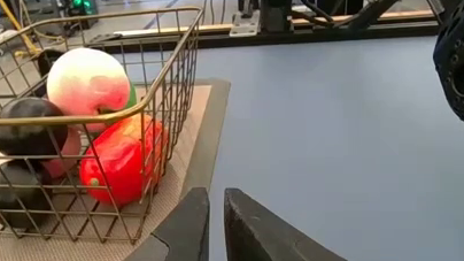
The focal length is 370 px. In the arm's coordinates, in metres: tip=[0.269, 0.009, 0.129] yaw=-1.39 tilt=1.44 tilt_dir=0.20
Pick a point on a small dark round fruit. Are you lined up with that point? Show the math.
Small dark round fruit: pixel (13, 174)
Spot straight below the gripper: below the picture
Gap right in the picture ≈ -0.166 m
Gap up in the picture ≈ 0.182 m
Picture right, in the arm's axes = (cos(yaw), sin(yaw)) = (cos(-1.39), sin(-1.39)) = (0.180, -0.984)
Picture up, in the arm's axes = (-sin(yaw), cos(yaw)) = (0.984, 0.180)
Move = gap right · picture right + gap up · picture up = -0.166 · (0.180, -0.984) + 0.182 · (0.984, 0.180) = (0.149, 0.196) m
Goal = tip + move = (0.269, 0.009) + (0.149, 0.196) = (0.418, 0.205) m
Distance to move = √(0.149² + 0.196²) = 0.246 m
Lined up (within 0.02 m)? 0.246 ≥ 0.02, so no
